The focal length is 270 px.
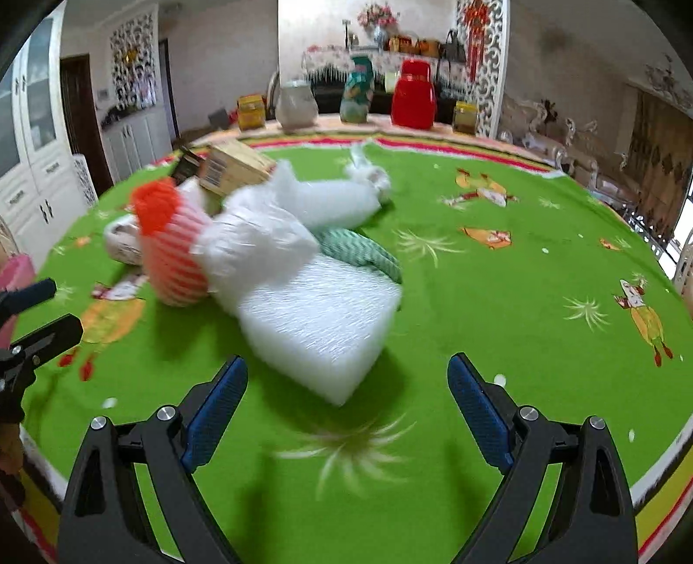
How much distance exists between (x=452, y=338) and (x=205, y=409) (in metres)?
0.159

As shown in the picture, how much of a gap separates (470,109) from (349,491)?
0.931m

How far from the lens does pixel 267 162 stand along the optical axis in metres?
0.278

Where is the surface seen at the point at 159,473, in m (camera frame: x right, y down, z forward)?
(-0.048, 0.048, 0.042)

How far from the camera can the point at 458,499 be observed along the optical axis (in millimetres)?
96

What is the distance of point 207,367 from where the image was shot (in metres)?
0.154

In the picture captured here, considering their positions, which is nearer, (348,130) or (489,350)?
(489,350)

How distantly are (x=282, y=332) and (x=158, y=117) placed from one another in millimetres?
3535

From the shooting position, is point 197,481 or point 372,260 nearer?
point 197,481

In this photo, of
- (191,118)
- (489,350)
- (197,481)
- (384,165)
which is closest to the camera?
(197,481)

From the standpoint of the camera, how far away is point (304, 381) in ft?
0.422

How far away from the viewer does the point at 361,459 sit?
11.8cm

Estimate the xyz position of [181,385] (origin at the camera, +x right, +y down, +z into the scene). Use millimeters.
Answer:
(-108, 66, 142)

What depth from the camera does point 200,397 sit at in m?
0.078

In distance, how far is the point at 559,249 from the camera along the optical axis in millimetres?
264

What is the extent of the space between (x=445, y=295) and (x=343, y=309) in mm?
110

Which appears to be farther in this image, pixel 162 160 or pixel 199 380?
pixel 162 160

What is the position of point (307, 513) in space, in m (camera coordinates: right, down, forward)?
(-0.019, 0.113, 0.094)

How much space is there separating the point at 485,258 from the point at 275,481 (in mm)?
255

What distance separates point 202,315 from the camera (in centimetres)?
18.5

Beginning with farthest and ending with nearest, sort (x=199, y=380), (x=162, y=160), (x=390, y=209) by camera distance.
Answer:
(x=162, y=160)
(x=390, y=209)
(x=199, y=380)

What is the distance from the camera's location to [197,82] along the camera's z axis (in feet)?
8.652

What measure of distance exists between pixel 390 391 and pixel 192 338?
0.141 m
